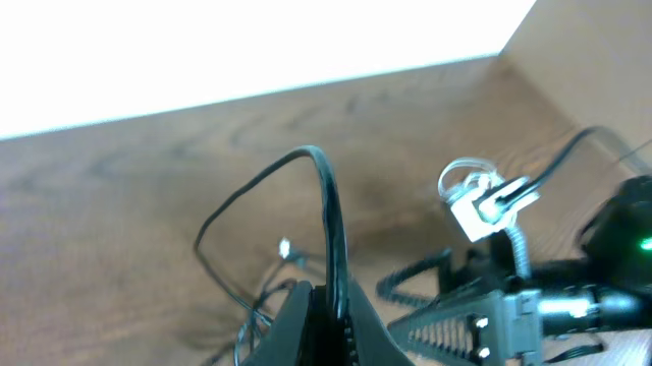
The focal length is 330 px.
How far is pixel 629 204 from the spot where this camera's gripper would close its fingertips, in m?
0.23

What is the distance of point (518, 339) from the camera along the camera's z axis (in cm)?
21.7

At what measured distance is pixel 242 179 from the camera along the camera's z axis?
52.3cm

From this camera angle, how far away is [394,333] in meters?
0.24

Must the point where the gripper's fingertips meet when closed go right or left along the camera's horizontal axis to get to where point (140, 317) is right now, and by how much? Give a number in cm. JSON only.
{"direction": "left", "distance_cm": 22.3}

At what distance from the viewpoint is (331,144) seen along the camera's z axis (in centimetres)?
60.2

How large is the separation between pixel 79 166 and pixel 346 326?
0.55 metres

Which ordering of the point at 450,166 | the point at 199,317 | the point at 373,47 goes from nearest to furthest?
the point at 199,317
the point at 450,166
the point at 373,47

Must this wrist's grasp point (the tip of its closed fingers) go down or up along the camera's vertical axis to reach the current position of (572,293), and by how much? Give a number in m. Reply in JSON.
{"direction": "down", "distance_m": 0.048}

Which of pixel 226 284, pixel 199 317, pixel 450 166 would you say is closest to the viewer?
pixel 199 317

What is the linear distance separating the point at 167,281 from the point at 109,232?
10.6 cm

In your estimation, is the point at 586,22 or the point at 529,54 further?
the point at 529,54

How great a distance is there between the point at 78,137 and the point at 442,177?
2.001 feet

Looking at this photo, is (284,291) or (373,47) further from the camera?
(373,47)

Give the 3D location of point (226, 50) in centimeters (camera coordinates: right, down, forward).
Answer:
(-16.5, -21.6, 53.4)

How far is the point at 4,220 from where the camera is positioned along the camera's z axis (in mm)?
416

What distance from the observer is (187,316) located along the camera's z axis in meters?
0.40

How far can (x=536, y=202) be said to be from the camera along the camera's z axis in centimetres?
63.6

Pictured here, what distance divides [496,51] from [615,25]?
0.26 meters

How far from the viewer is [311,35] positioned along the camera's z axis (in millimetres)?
586

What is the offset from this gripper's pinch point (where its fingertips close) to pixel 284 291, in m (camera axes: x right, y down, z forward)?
(-0.057, 0.111, 0.348)

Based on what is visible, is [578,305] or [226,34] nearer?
[578,305]

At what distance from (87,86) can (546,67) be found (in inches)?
38.32

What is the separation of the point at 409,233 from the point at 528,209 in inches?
10.37

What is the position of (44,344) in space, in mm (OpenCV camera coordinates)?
(-309, 175, 357)

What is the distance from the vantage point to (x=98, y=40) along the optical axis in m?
0.44

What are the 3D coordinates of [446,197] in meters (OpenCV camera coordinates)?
(0.093, 0.011, 0.261)
